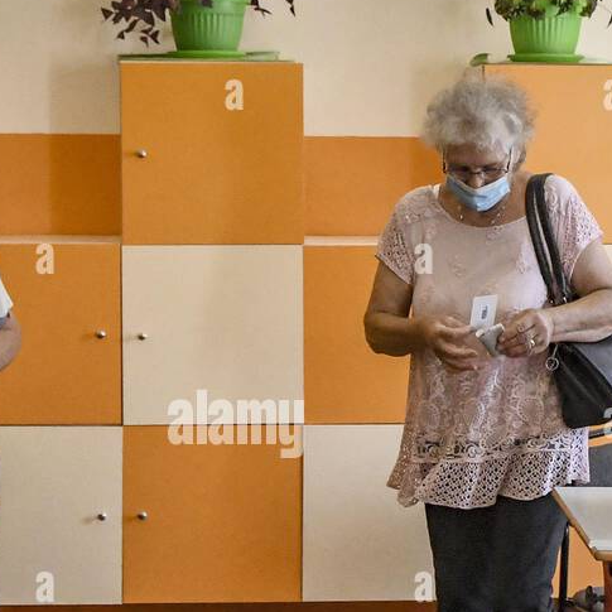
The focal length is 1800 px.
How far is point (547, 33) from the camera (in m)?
4.898
